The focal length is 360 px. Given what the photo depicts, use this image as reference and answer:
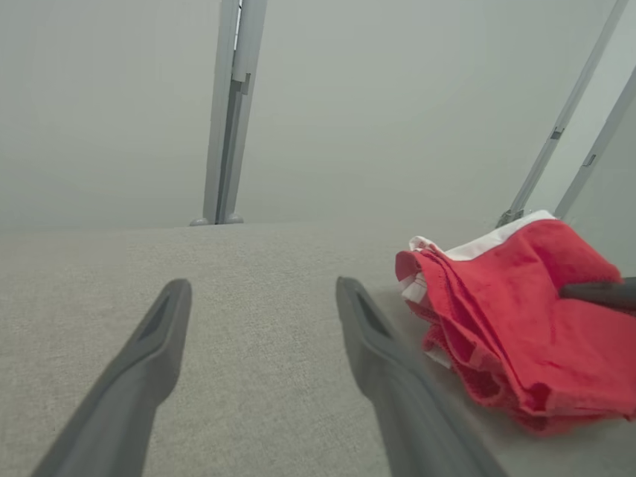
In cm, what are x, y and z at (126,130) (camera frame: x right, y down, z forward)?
(-29.2, -16.6, 53.4)

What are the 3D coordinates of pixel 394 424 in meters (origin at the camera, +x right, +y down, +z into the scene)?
(0.014, 0.035, 0.069)

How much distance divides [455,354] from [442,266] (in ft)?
0.206

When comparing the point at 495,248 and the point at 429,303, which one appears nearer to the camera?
the point at 429,303

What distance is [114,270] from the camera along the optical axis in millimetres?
268

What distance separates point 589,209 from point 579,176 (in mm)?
97

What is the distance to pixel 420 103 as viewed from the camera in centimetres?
83.6

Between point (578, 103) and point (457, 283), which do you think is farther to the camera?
point (578, 103)

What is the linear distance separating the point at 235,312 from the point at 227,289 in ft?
0.096

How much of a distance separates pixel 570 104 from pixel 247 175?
3.158 feet

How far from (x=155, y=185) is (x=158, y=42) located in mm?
215

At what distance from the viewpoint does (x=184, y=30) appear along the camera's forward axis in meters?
0.522

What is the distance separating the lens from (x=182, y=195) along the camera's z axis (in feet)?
2.091

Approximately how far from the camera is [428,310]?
10.48 inches

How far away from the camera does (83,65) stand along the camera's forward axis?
1.530 ft

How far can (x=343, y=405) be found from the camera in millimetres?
205

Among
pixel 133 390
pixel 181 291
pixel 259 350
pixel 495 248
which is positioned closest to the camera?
pixel 133 390

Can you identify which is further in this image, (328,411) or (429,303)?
(429,303)

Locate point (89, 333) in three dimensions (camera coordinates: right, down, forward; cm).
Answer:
(-13.9, 5.8, 20.3)

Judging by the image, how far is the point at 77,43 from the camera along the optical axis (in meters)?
0.452

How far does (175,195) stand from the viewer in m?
0.630

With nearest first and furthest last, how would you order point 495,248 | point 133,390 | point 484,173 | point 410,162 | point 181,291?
1. point 133,390
2. point 181,291
3. point 495,248
4. point 410,162
5. point 484,173

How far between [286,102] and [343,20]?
6.45 inches
